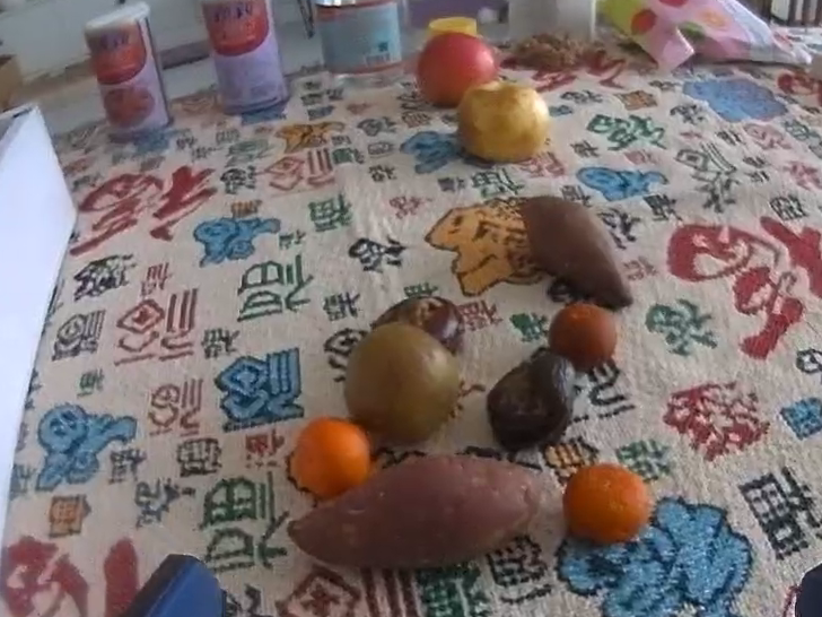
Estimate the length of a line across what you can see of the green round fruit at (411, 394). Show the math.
True span: about 4.9 cm
Edge pixels: (358, 344), (443, 425)
Span in the image = sqrt((443 - 358)^2 + (425 - 344)^2) = 117 px
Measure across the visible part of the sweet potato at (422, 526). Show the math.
True span: about 4.1 cm
Edge pixels: (414, 455), (428, 569)
Span in the image = sqrt((428 - 414)^2 + (569 - 455)^2) = 115 px
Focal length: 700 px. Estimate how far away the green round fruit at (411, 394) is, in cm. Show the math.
Distance = focal length * true span / span in the image = 700 * 4.9 / 117 = 29.3 cm
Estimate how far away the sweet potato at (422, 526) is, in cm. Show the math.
Distance = focal length * true span / span in the image = 700 * 4.1 / 115 = 25.0 cm
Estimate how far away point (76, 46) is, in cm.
230.2
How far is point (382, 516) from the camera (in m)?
0.239
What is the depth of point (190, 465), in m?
0.294
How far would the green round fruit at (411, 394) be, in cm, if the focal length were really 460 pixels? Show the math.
Distance = focal length * true span / span in the image = 460 * 4.9 / 117 = 19.3 cm
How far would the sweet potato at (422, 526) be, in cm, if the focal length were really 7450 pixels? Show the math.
Distance = focal length * true span / span in the image = 7450 * 4.1 / 115 = 265.6 cm
